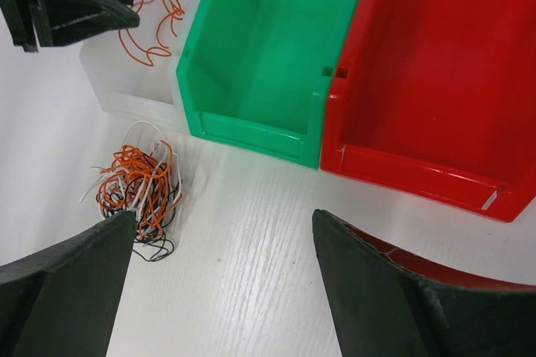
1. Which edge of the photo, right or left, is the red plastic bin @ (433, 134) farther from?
left
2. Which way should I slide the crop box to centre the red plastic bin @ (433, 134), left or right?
right
